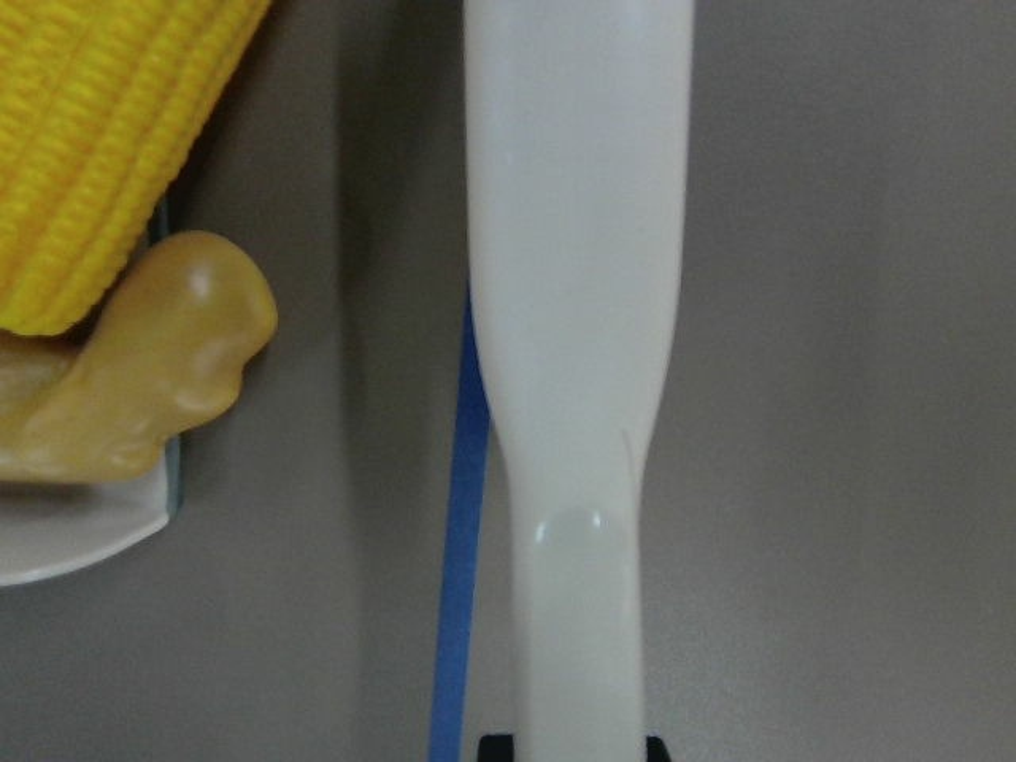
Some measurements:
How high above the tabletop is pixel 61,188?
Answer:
39 millimetres
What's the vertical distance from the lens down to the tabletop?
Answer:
209 millimetres
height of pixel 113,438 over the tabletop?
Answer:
23 millimetres
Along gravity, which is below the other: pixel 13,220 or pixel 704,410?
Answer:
pixel 704,410
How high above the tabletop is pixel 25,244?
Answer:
40 millimetres
